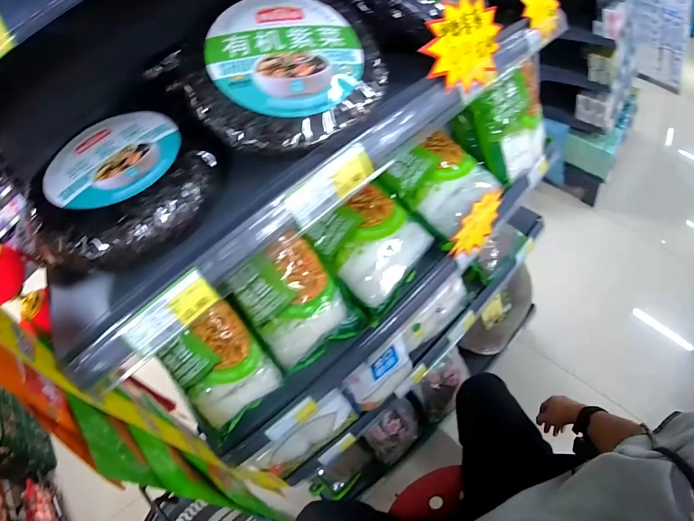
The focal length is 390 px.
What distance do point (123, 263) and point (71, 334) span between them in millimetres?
84

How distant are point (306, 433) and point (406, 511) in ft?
1.00

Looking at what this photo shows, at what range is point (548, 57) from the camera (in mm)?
1280

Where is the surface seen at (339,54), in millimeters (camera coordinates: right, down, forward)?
(-4, -194, 328)

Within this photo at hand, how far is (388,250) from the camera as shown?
576 mm

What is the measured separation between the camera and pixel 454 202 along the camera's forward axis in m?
0.62

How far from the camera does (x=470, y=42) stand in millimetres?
383

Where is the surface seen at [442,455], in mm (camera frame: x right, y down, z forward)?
(306, 604, 1058)

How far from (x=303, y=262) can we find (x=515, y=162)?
0.43 metres

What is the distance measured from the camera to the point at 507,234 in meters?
0.83

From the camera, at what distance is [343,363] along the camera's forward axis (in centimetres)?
55.2

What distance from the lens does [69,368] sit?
250mm

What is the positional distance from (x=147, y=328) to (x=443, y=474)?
71.5cm

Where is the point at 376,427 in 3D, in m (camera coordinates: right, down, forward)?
(0.078, 0.413, 0.886)

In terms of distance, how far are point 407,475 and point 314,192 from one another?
0.99m

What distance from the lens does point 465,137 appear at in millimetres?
686

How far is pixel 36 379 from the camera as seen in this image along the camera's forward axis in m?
0.20
